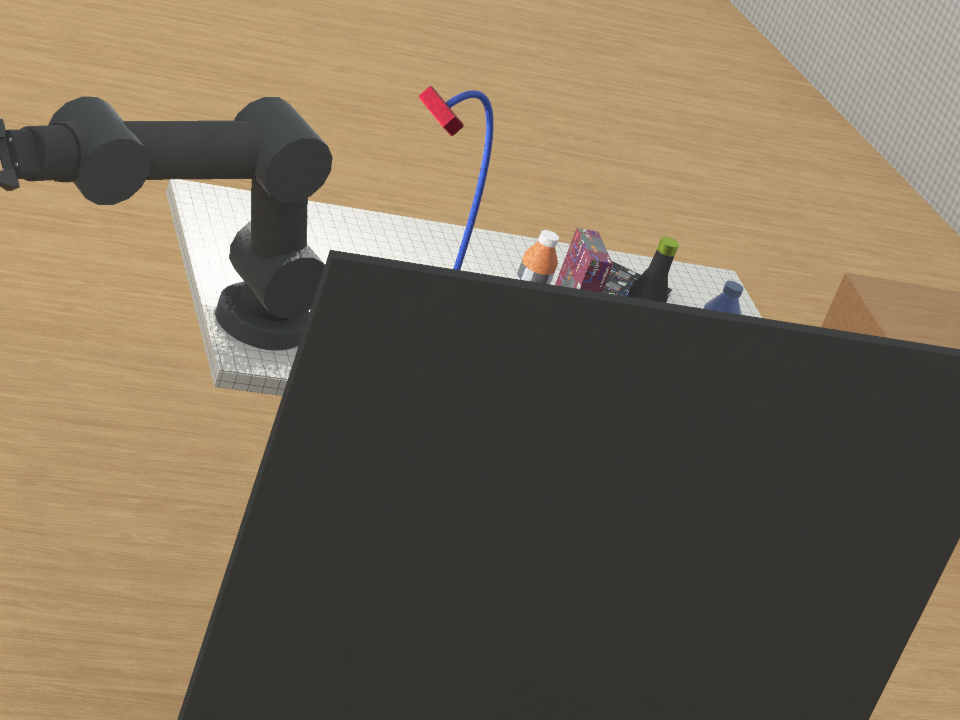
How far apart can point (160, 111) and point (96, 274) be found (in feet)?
2.898

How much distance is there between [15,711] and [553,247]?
1.207m

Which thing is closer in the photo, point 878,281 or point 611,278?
point 611,278

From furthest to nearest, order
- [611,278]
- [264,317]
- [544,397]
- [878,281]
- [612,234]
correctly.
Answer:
1. [612,234]
2. [878,281]
3. [611,278]
4. [264,317]
5. [544,397]

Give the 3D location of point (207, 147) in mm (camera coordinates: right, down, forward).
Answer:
(-374, -292, 3410)

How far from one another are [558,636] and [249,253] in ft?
2.317

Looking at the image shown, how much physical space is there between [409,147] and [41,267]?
4.525ft

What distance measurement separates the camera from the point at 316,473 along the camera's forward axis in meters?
3.235

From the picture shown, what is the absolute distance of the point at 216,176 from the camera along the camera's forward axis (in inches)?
135.53

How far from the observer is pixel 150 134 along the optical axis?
3.388m

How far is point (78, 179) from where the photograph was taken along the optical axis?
10.952ft

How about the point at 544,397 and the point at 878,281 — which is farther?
the point at 878,281

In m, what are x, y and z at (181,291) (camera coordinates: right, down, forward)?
(-0.661, -0.152, 5.505)

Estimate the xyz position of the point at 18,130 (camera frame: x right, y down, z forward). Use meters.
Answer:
(-0.608, -0.302, 3.275)

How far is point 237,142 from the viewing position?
342.5cm

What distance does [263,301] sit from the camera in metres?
3.562

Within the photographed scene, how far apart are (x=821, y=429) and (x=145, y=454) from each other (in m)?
1.908

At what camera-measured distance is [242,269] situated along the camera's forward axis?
3602 millimetres

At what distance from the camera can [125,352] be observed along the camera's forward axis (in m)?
5.220

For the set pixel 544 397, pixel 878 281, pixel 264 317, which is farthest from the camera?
pixel 878 281

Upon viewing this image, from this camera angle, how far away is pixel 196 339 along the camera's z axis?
5353 millimetres

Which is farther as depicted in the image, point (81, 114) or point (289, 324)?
point (289, 324)

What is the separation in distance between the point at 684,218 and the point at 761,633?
10.408 ft
